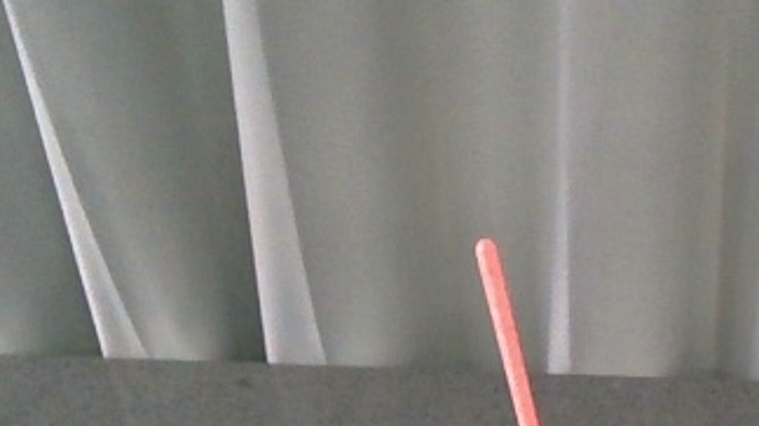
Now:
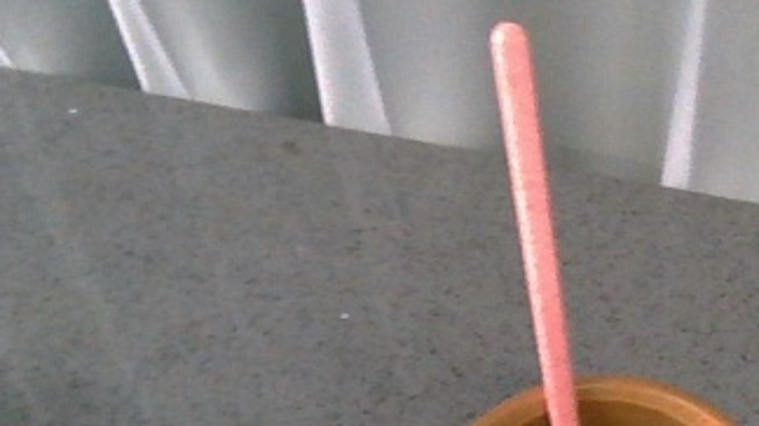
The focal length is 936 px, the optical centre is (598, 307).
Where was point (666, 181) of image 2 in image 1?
[552, 369]
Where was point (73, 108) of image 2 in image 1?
[45, 377]
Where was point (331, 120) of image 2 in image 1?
[274, 359]
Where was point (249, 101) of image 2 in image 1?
[202, 354]
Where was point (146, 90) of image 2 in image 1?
[107, 356]
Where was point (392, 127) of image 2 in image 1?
[327, 358]
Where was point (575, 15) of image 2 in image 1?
[468, 254]
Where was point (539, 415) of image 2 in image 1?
out of view
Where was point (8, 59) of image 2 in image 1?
out of view
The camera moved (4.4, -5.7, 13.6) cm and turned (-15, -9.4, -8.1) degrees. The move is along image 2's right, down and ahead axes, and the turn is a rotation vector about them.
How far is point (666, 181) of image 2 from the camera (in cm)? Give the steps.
In image 1: (552, 369)
Lens distortion: small
Corrected for the turn = (552, 369) rotated by (15, 9.4, 8.1) degrees = (716, 125)
Shift in y = 125 - 181 = -56 px
Pixels from centre = 125 - 307 = -182 px
Depth = (focal length · move down - pixels from centre · move ahead) / shift = (936 · (-5.7) - (-182) · 13.6) / (-56) = (-5335.2 - (-2475.2)) / (-56) = -2860 / (-56) = 51.1 cm
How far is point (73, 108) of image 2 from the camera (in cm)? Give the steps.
In image 1: (45, 377)
Lens distortion: small
Corrected for the turn = (45, 377) rotated by (15, 9.4, 8.1) degrees = (238, 69)
Shift in x = 238 - 73 = 165 px
Pixels from centre = 238 - 598 = -360 px
Depth = (focal length · move right - pixels from centre · move ahead) / shift = (936 · 4.4 - (-360) · 13.6) / 165 = (4118.4 - (-4896)) / 165 = 9014.4 / 165 = 54.6 cm
